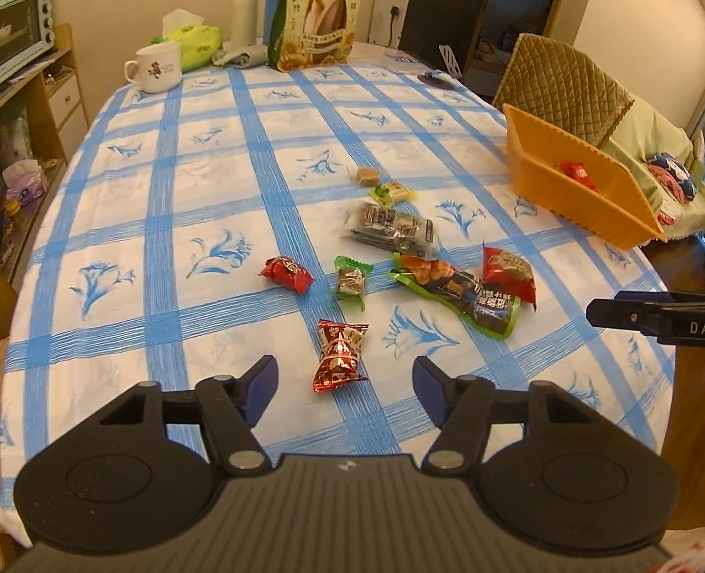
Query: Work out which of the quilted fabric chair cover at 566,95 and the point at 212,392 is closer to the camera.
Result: point at 212,392
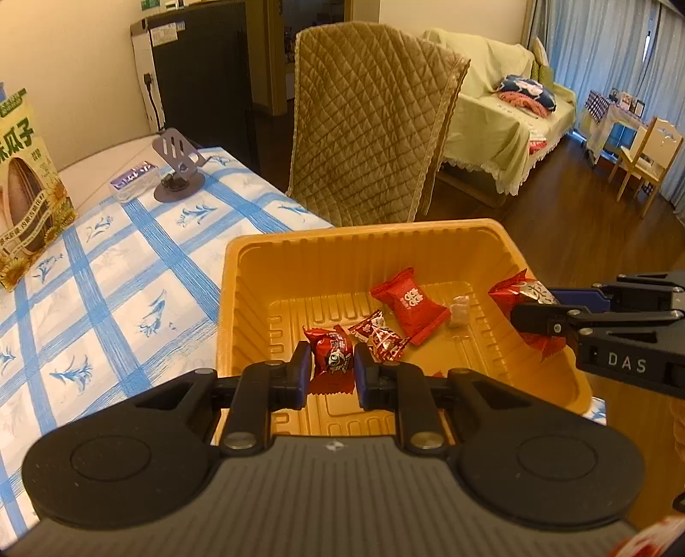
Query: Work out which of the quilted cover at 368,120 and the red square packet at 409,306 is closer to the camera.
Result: red square packet
